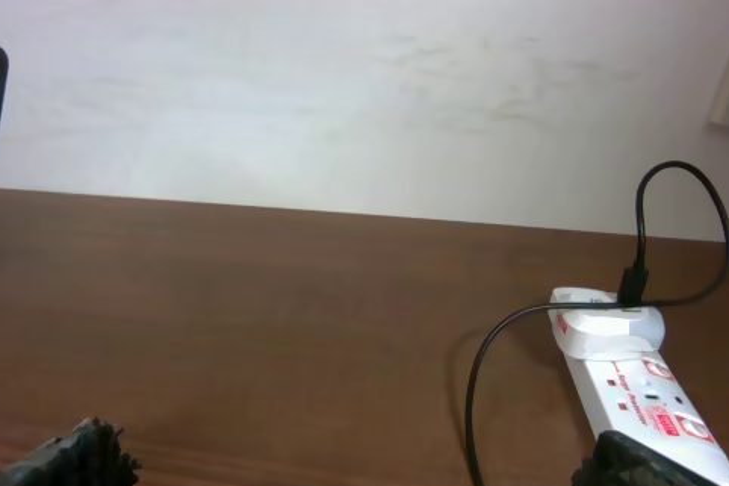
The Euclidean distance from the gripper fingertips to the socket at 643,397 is 29.1 cm.
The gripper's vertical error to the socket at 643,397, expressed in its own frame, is 13.4 cm down.
